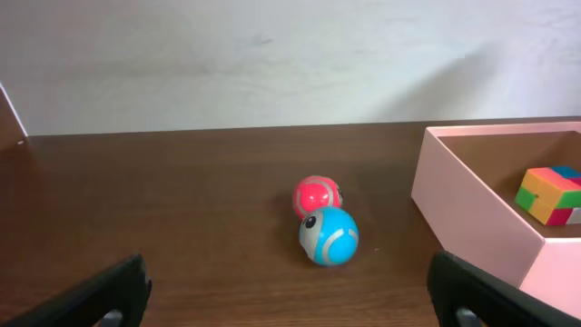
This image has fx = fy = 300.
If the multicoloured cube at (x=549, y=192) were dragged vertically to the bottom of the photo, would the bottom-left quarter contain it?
no
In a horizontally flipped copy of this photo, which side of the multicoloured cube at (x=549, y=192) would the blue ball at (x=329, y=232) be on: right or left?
right
